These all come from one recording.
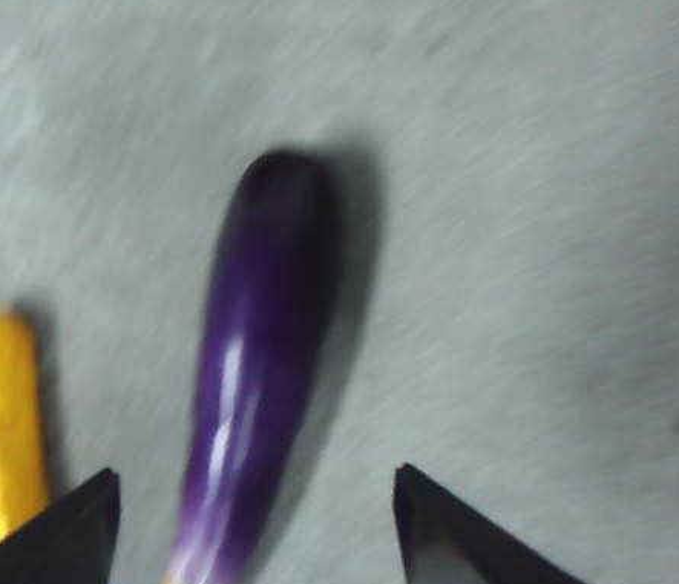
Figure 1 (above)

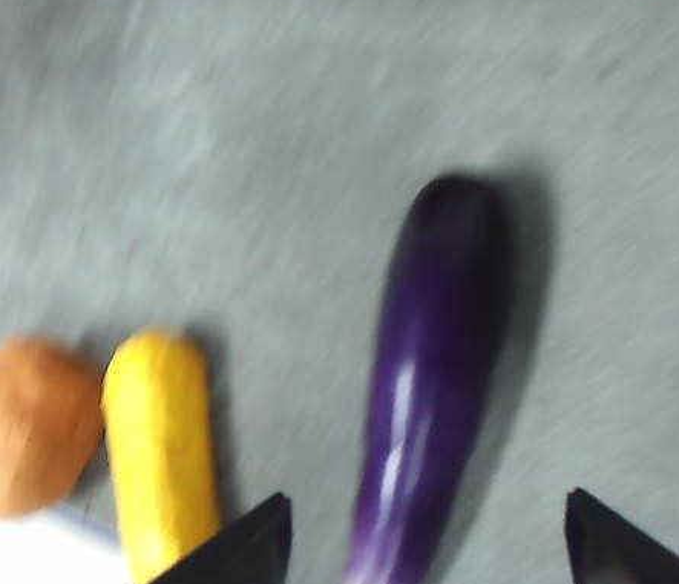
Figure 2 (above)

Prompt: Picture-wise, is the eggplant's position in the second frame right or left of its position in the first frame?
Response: right

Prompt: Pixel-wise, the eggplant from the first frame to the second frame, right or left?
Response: right

